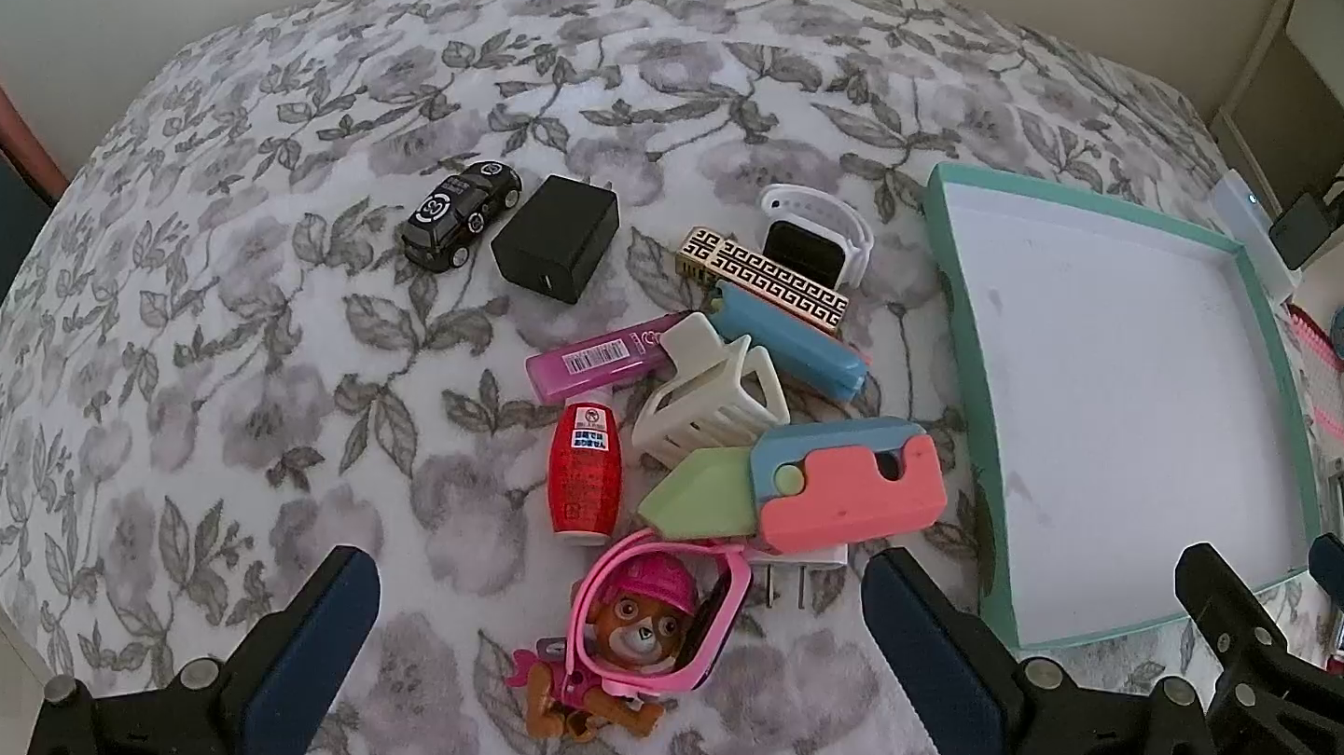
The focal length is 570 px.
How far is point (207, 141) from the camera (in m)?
0.385
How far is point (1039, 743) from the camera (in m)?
0.048
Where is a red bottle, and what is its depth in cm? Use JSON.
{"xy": [585, 469], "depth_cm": 21.0}
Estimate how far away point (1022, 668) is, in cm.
6.3
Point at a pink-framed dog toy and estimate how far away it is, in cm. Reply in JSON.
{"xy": [643, 641], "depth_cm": 16.9}
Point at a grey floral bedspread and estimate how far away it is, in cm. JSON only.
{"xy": [217, 384], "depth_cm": 26.8}
